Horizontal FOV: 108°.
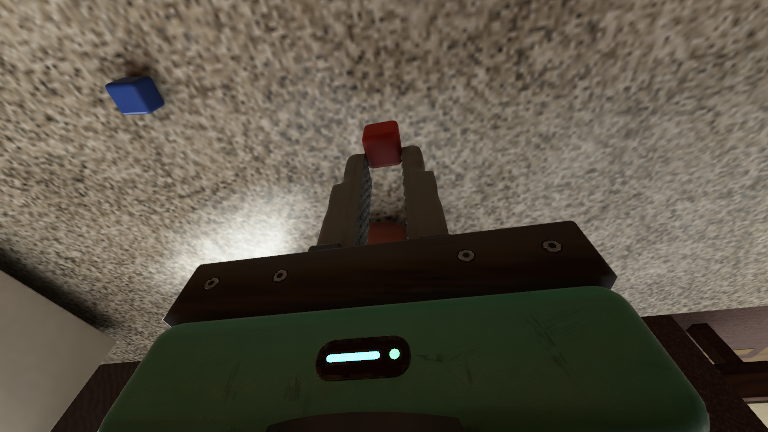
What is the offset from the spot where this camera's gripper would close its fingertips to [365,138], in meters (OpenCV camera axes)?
(-0.011, -0.012, -0.014)

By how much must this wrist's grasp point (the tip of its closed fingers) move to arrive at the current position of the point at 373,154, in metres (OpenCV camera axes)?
(-0.007, -0.004, -0.009)

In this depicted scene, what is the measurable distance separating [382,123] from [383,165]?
2.3cm

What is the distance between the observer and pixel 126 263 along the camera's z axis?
1.026 feet

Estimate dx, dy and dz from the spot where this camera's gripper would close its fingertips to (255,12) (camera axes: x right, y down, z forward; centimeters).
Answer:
(-7.7, -9.2, 0.5)

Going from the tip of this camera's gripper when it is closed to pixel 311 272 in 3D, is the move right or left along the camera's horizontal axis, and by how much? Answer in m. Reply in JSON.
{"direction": "left", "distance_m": 0.021}

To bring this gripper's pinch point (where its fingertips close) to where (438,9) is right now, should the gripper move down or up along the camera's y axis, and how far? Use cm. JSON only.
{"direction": "up", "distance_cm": 9.3}

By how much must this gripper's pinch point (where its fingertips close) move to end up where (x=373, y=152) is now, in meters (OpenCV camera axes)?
(-0.007, -0.005, -0.010)

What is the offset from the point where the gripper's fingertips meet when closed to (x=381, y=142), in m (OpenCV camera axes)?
(-0.002, -0.010, -0.014)

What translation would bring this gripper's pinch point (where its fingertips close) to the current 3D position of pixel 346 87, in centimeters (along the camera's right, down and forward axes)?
(-2.7, -5.9, 3.2)

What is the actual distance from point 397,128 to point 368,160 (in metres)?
0.023

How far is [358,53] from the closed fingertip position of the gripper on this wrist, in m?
0.079

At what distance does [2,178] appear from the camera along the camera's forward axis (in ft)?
0.795

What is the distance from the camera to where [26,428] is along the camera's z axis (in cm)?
29.1

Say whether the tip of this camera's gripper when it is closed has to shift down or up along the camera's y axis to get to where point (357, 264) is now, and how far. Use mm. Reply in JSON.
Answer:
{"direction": "down", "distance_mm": 42}

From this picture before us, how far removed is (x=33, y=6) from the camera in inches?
6.53

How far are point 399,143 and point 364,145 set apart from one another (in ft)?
0.062

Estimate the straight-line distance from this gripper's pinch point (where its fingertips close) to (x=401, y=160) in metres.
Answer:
0.016

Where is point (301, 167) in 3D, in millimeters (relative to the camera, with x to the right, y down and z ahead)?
(-69, -40, 234)

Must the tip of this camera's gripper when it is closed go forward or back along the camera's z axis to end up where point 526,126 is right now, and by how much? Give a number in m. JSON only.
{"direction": "forward", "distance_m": 0.049}
